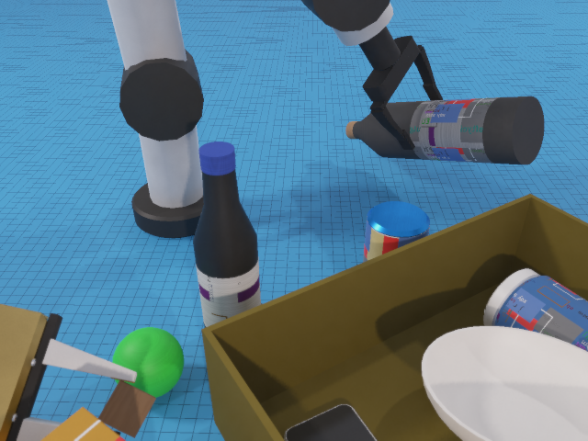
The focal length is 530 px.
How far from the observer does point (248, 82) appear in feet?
4.174

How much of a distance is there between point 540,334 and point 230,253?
0.280m

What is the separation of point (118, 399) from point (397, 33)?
1525 mm

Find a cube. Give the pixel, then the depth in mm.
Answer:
(127,409), 347 mm

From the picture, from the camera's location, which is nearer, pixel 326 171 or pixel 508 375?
pixel 508 375

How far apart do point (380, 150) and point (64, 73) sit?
904 mm

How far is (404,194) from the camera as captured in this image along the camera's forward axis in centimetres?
83.3

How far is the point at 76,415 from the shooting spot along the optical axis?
287 mm

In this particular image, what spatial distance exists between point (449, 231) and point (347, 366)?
172mm

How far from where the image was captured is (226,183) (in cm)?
45.1

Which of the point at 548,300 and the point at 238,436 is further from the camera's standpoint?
the point at 548,300

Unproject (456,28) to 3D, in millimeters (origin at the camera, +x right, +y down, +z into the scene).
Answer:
(514, -611, 1687)

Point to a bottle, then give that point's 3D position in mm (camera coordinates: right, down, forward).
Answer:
(224, 240), at (-61, 17, 470)

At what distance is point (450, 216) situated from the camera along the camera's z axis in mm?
780

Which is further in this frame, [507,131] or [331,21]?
[507,131]

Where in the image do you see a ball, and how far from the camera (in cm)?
(151, 359), 48.0 cm

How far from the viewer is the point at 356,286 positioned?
499mm

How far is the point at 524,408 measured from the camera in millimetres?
428

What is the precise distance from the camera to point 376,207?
57.4 centimetres

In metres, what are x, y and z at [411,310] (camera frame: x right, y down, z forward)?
(0.126, 0.096, 0.571)
